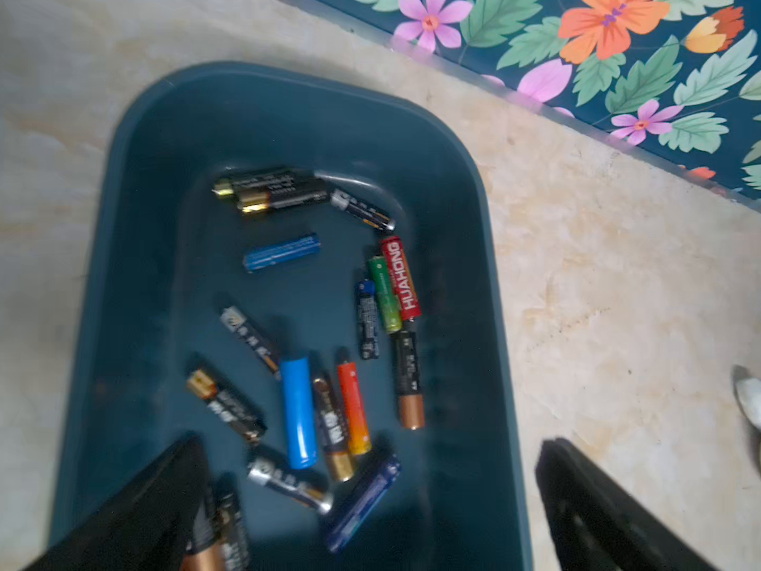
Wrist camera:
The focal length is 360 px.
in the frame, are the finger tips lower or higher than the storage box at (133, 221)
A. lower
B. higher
A. lower

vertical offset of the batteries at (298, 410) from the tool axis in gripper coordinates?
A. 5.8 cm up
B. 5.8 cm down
B. 5.8 cm down

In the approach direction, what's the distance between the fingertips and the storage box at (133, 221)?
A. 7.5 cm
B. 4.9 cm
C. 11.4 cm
A. 7.5 cm

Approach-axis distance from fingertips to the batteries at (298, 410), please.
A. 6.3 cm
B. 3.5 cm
A. 6.3 cm

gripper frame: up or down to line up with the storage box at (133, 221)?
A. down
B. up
B. up

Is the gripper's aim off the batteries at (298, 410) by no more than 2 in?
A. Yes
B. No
B. No

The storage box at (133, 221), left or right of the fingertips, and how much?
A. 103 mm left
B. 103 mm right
A. 103 mm left

